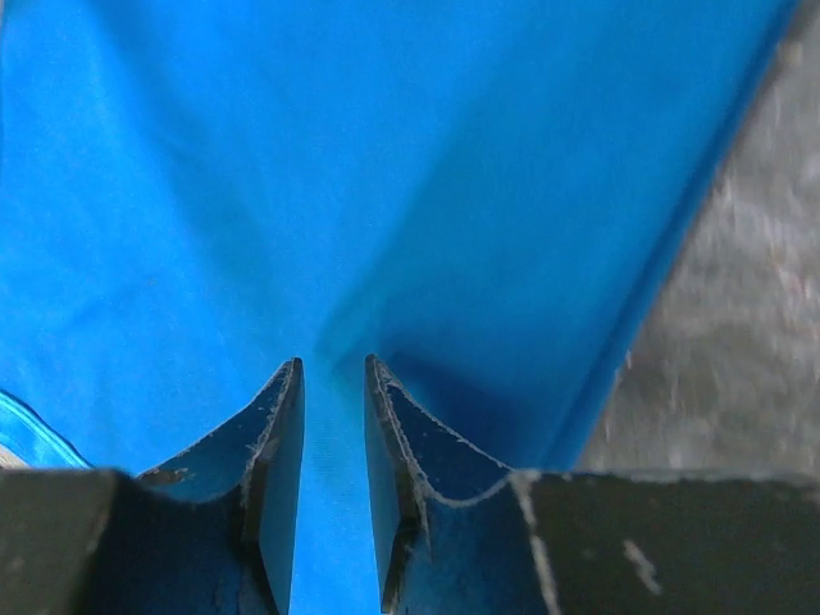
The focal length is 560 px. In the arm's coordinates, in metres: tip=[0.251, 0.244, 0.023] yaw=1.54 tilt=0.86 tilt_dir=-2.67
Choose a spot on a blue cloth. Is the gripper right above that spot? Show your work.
Blue cloth: pixel (328, 180)
Spot straight below the gripper: (351, 363)
Gap right in the image ≈ -0.007 m
Gap up in the image ≈ 0.051 m
Image right, in the arm's axes = (cos(yaw), sin(yaw)) = (cos(1.54), sin(1.54)) = (0.031, 1.000)
Image up, in the arm's axes = (-sin(yaw), cos(yaw)) = (-1.000, 0.031)
Move = gap right × image right + gap up × image up = -0.007 × (0.031, 1.000) + 0.051 × (-1.000, 0.031) = (-0.051, -0.005) m
Target = tip + move = (0.251, 0.244) + (-0.051, -0.005) = (0.200, 0.239) m
Length of the move = √((-0.051)² + (-0.005)²) = 0.051 m
Lined up (within 0.02 m)? 0.051 ≥ 0.02, so no
